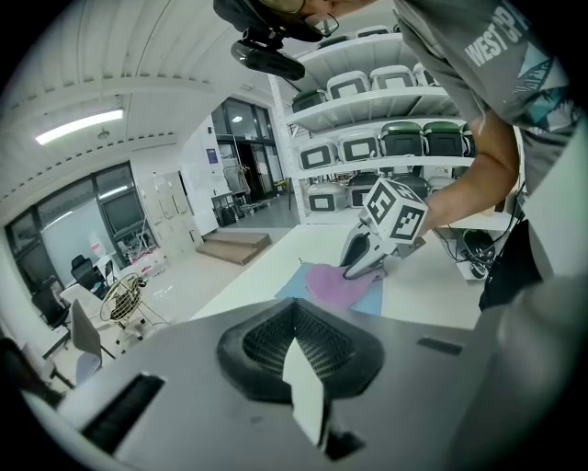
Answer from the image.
i need the depth for the point at (217, 168)
[a] 1.8 metres [b] 0.9 metres [c] 7.2 metres [d] 3.6 metres
[d] 3.6 metres
What's the distance between the point at (217, 168) and the point at (275, 153)?
[a] 3.6 metres [b] 7.2 metres
[a] 3.6 metres
Along the viewing direction, how far away is the point at (274, 287), in metres? A rough figure will do.
0.3 metres
How far back from the lens is the point at (275, 153)?
[a] 20.8 metres [b] 11.5 metres [c] 6.3 metres [d] 3.5 metres
[c] 6.3 metres
Would you say the point at (213, 180) lies more than 1 metre from where the camera is?
[a] Yes [b] No
[a] Yes
Tell me how far into the scene the point at (258, 247) sits, measured from the camera.
[a] 2.2 metres [b] 3.9 metres
[a] 2.2 metres
